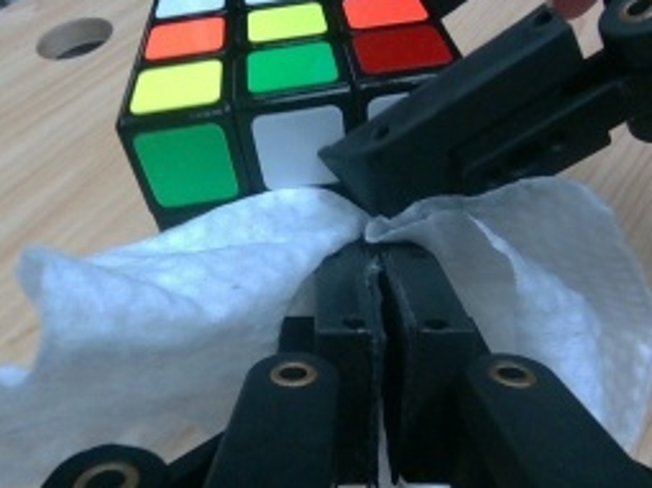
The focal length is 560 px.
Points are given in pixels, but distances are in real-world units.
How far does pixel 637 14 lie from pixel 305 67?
47 millimetres

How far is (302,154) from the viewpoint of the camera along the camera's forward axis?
92mm

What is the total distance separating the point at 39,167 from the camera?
28.0cm

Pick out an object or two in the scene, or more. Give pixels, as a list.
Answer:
- crumpled white wipe (200, 307)

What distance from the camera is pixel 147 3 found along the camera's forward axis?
1.252 ft

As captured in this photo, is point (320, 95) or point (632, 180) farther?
point (632, 180)

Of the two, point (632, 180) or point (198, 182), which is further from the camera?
point (632, 180)

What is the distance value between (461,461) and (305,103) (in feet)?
0.184

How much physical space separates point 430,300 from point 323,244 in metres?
0.020

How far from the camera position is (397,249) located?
3.70 inches

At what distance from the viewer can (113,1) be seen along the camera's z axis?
0.388 metres

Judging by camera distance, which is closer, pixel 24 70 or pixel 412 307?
pixel 412 307

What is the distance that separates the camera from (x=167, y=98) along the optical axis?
8.8 cm

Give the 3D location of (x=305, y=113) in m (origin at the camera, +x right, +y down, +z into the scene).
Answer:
(-0.003, -0.020, 0.087)

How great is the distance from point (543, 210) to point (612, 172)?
0.550 feet

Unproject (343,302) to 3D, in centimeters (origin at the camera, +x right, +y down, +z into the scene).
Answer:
(0.3, 0.9, 8.2)

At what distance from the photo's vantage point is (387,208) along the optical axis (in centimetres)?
9.1

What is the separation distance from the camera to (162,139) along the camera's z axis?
0.087 m
